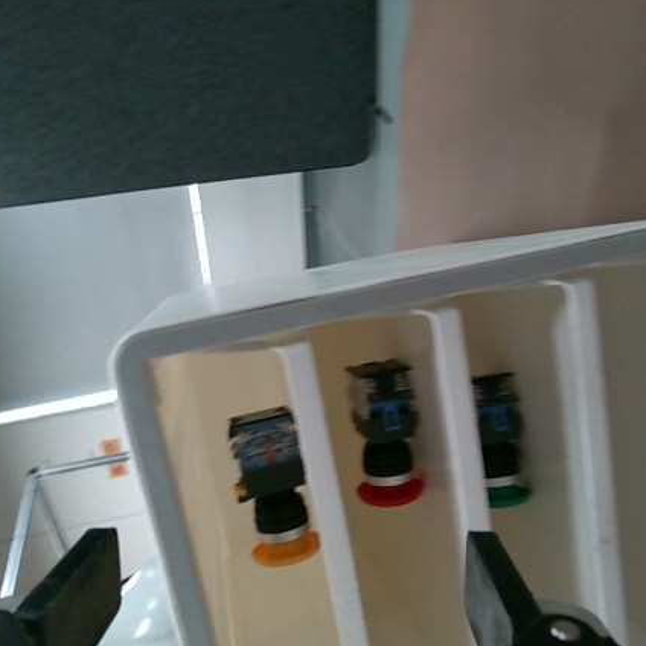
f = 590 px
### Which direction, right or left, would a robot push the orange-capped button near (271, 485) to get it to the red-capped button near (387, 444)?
Right

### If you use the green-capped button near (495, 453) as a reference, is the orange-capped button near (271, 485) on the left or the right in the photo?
Left

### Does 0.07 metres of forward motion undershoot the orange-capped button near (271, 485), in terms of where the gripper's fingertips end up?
Yes

